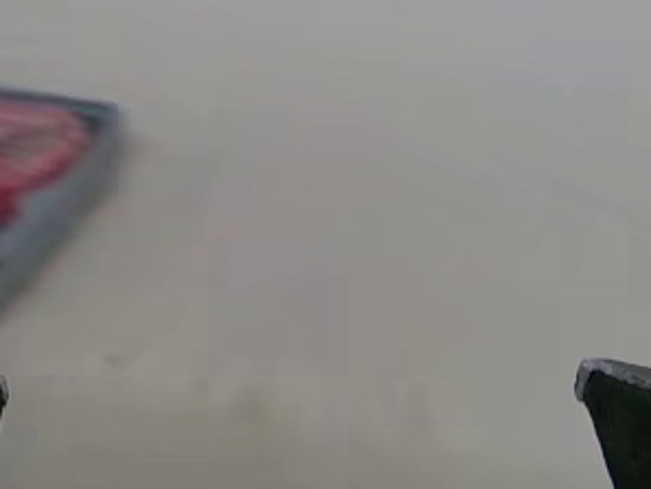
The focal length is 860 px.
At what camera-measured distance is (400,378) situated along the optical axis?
9.09 inches

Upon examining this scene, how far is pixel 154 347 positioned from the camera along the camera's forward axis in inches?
9.39

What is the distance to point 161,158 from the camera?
0.321 meters

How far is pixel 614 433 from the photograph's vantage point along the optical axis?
0.321 ft

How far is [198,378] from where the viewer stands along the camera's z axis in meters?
0.229

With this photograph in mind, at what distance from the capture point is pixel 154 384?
22.7 cm

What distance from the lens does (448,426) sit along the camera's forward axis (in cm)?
21.4

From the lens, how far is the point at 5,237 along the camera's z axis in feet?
0.849
